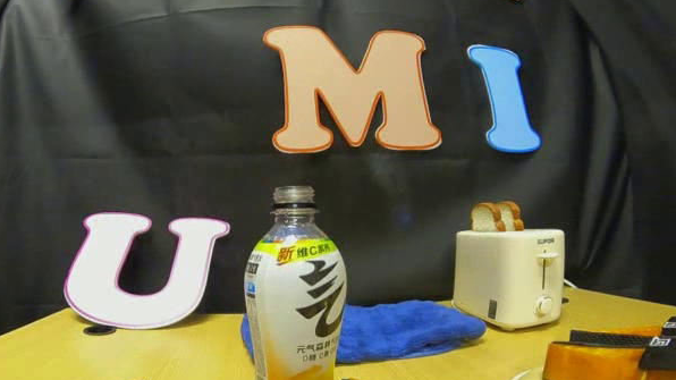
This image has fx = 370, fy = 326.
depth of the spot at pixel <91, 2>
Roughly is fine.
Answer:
Approximately 63cm
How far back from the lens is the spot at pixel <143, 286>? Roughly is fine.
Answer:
Approximately 60cm
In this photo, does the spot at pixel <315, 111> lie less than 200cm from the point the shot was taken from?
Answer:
Yes
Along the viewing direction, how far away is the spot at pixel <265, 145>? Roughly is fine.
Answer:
Approximately 69cm
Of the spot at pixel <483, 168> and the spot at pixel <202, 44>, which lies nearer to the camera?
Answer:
The spot at pixel <202, 44>
